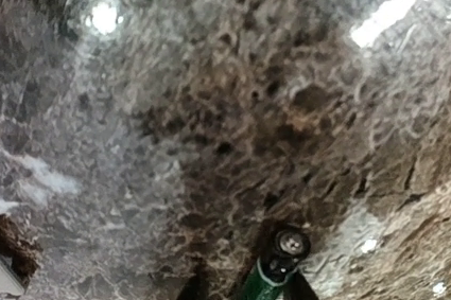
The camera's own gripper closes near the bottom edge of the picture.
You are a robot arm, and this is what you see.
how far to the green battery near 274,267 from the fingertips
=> 1.6 centimetres
